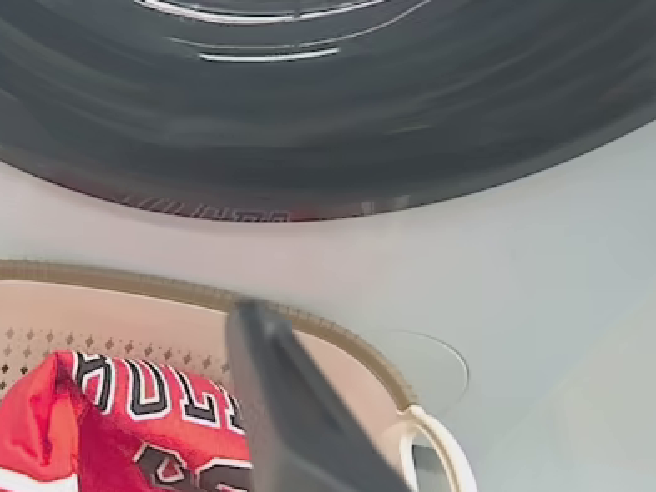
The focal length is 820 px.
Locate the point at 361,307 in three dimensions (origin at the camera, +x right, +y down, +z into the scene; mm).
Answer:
(17, 35, 490)

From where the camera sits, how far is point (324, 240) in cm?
45.2

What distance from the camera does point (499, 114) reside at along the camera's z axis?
35.9 centimetres

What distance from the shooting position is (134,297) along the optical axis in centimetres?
45.6

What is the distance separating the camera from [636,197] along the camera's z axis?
44.7cm

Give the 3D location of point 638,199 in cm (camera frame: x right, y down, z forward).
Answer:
(13.9, -2.3, 44.9)

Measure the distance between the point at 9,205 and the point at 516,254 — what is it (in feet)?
0.85

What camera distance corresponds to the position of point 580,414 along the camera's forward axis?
71.5cm

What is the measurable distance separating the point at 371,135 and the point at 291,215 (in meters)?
0.05

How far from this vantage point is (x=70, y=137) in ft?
1.13

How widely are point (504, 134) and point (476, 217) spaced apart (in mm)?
90

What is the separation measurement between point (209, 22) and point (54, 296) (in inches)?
7.06

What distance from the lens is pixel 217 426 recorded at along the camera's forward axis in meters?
0.41

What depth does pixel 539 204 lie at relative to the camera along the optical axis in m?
0.45

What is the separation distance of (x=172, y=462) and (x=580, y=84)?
0.797 ft

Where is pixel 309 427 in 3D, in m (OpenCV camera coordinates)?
(-0.002, 0.019, 0.090)

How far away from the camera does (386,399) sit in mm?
464
